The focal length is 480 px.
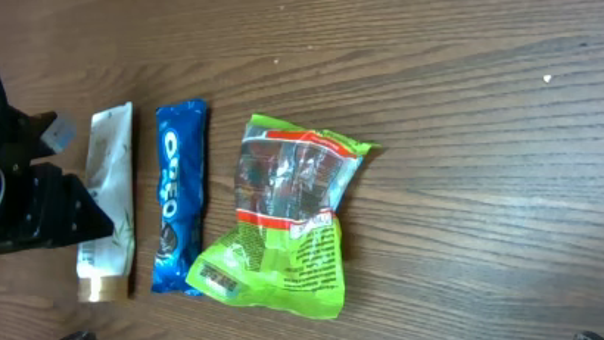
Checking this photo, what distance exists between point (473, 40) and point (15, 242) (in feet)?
1.344

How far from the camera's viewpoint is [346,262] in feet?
1.335

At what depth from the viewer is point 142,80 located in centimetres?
55.7

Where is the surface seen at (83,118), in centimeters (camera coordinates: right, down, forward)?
(-26.6, -6.3, 60.0)

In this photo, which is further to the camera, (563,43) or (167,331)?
(167,331)

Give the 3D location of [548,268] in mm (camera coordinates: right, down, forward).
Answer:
(177, 71, 329)

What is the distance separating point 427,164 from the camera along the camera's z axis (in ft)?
1.251

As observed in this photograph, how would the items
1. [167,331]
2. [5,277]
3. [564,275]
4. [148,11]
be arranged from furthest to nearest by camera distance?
[5,277]
[148,11]
[167,331]
[564,275]

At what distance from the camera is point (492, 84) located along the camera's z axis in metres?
0.363

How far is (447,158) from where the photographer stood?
37.4 cm

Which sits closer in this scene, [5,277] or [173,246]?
[173,246]

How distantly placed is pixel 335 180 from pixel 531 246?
6.16 inches

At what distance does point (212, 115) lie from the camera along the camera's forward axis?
499 millimetres

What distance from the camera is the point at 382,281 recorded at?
15.35 inches

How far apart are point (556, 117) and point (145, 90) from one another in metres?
0.424

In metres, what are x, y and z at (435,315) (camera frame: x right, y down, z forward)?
(0.105, 0.114, 0.365)

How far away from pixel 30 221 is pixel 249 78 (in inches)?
9.07

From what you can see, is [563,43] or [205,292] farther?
[205,292]

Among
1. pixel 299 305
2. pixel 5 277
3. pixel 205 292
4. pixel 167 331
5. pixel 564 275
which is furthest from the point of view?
pixel 5 277

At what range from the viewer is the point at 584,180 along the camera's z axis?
324 mm

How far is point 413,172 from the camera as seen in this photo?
38.7 centimetres

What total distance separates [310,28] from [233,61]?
9.0cm
